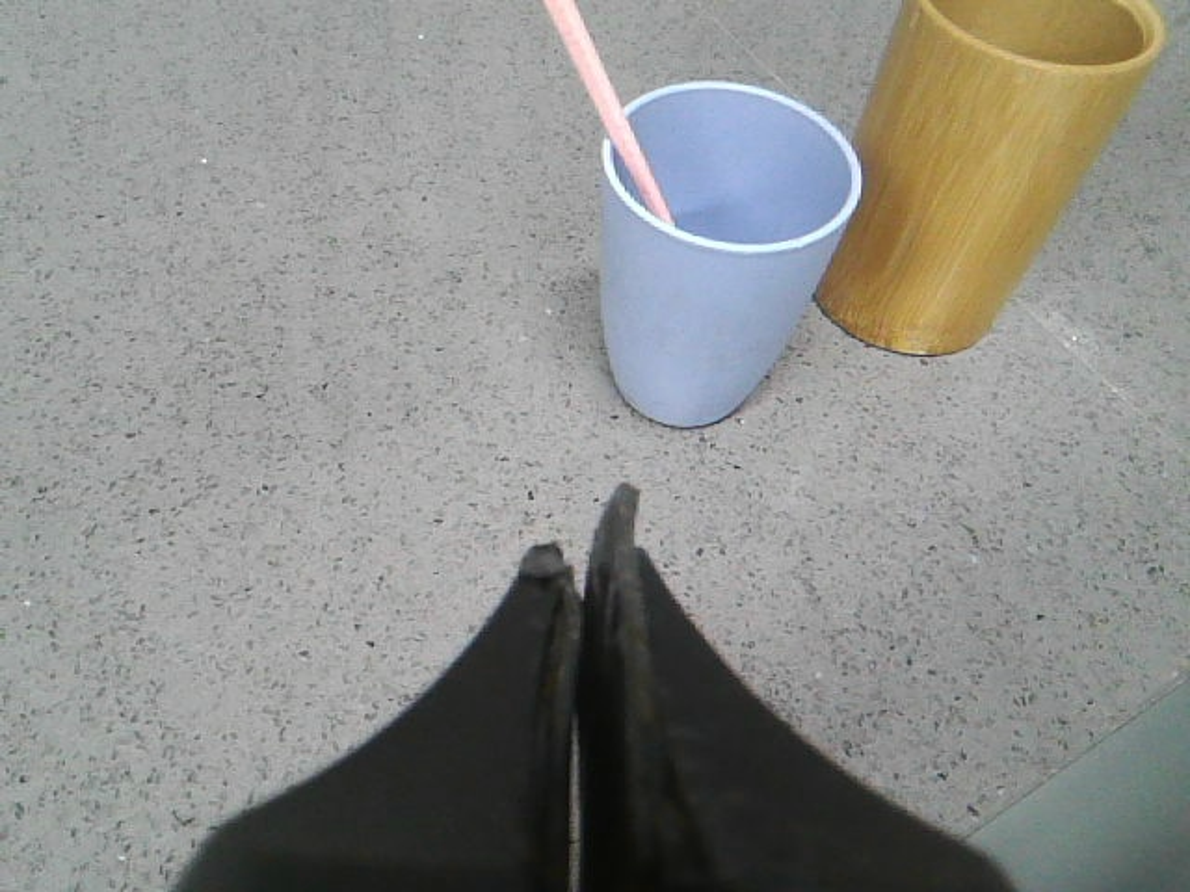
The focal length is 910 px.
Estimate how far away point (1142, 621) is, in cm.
31.1
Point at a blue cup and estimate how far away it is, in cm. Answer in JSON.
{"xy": [703, 296], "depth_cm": 26.9}
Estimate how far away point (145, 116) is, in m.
0.434
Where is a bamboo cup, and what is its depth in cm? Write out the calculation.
Position in the image: (997, 101)
Endpoints: (861, 119), (1071, 194)
Apparent span = √((1071 - 861)² + (194 - 119)²) = 223 px
Real span ≈ 7.6 cm
Depth = focal length · real span / apparent span = 910 · 7.6 / 223 = 31.0 cm
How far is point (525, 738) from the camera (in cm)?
7.0
